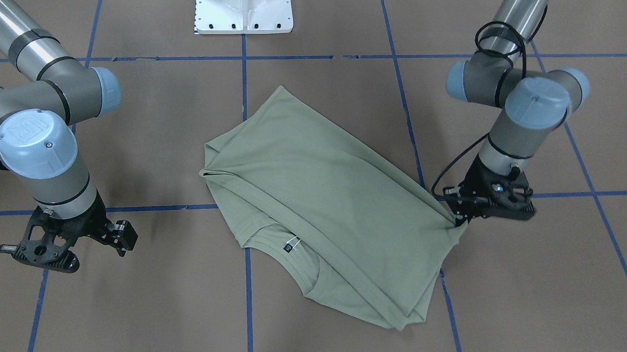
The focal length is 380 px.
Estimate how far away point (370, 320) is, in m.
0.74
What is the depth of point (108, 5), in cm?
105.8
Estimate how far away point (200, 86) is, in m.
0.96
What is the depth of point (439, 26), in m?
1.07
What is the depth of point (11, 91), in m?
0.51
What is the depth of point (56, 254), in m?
0.51
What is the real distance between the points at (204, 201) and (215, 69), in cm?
35.2
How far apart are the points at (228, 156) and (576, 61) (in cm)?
99.1
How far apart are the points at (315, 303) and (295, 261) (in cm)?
8.8
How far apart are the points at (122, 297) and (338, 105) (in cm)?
64.7
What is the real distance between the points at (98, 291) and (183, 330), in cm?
18.6
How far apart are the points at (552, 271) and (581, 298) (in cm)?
6.8
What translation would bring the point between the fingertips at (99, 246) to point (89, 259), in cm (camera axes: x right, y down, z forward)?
-5.8, 4.5, 8.4
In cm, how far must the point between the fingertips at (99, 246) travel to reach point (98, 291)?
11.9
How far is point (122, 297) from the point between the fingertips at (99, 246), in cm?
12.8
